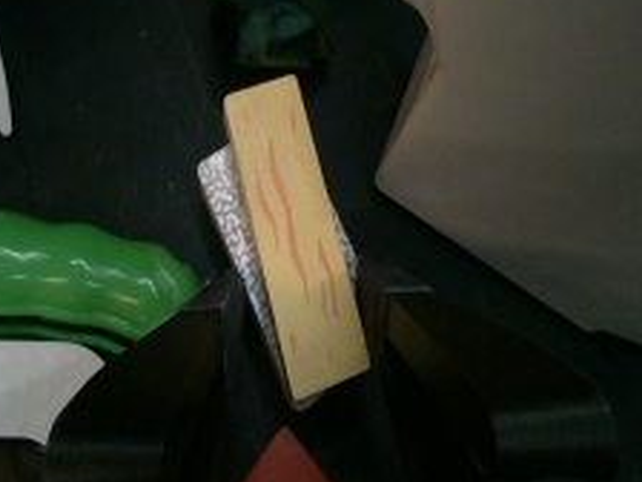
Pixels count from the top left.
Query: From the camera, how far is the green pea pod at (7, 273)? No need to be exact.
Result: Depth: 13 cm.
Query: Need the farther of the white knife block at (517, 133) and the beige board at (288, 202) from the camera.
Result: The beige board is the more distant one.
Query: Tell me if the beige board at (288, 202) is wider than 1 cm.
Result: Yes.
